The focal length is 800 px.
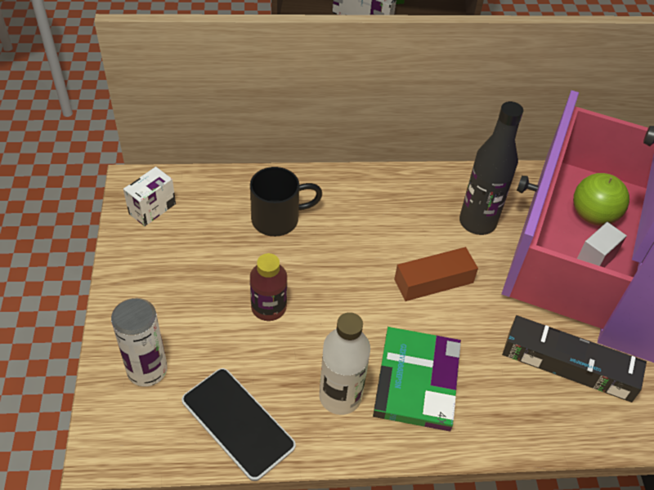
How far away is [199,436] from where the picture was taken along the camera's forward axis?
100.4 cm

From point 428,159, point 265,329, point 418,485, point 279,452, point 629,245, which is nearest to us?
point 279,452

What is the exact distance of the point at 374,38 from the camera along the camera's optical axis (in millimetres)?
1310

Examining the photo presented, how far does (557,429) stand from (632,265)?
11.94 inches

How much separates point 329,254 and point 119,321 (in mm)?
359

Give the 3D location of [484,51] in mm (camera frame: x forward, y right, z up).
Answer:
(1344, 264, 326)

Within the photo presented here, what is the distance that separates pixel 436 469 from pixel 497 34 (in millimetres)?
720

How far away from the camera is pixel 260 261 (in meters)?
1.051

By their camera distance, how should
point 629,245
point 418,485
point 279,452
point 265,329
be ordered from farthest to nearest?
point 418,485, point 629,245, point 265,329, point 279,452

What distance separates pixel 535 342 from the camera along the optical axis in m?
1.071

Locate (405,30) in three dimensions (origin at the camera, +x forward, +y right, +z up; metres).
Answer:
(1.301, 0.128, 0.349)

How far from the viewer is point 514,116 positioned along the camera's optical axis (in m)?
1.061

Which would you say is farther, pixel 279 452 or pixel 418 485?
pixel 418 485

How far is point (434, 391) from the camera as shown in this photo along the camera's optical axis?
1037 millimetres

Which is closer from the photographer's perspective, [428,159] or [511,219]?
[511,219]

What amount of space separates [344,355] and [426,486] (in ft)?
2.921

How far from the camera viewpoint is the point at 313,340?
1099 millimetres

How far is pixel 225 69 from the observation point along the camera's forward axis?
1.339 meters

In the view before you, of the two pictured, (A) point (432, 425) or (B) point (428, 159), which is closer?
(A) point (432, 425)

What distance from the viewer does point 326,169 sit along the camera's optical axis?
51.31 inches

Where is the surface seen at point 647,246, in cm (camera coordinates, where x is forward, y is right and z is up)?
(97.6, 39.0, -0.2)

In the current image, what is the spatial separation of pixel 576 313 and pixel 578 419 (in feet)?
0.502

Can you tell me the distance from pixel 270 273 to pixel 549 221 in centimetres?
46.7
